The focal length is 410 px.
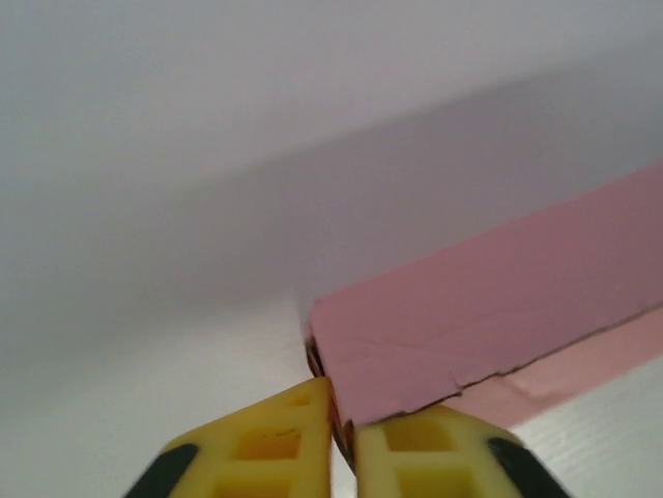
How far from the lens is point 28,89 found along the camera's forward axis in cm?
19.6

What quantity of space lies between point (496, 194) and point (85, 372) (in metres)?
0.218

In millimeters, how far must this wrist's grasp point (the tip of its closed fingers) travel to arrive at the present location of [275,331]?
103

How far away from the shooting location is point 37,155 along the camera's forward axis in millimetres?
192

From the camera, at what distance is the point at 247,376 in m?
0.189

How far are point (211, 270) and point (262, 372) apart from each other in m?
0.054

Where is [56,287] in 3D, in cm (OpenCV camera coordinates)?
(-12.5, 1.8, 18.5)

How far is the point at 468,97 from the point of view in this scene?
21.9 cm

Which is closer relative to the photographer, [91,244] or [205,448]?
[205,448]

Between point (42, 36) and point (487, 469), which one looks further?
point (42, 36)

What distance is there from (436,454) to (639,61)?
276 mm

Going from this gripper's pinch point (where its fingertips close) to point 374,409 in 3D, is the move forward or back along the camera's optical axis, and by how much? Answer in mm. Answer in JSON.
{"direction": "back", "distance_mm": 20}

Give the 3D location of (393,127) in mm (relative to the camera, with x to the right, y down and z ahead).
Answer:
(34, -64, 212)

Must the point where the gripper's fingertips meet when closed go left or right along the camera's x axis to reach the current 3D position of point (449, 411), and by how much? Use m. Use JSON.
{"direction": "right", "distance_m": 0.020}

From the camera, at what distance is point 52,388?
0.589 feet

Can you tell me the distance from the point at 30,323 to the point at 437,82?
0.233m

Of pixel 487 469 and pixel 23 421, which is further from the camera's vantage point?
pixel 23 421

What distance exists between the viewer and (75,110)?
0.197 meters

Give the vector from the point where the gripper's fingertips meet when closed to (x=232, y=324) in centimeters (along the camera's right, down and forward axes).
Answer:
(-4.7, 0.1, 9.8)

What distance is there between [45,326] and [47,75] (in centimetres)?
12.2

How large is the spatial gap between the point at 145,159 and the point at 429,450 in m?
0.183

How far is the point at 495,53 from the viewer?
8.84 inches

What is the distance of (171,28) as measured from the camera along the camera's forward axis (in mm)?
207

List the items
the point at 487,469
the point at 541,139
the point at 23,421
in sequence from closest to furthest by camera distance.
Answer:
the point at 487,469 < the point at 23,421 < the point at 541,139

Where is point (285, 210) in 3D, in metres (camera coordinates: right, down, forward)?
(-0.021, -0.019, 0.201)

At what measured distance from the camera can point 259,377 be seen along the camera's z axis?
189 millimetres

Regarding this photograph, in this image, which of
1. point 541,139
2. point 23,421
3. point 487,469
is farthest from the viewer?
point 541,139
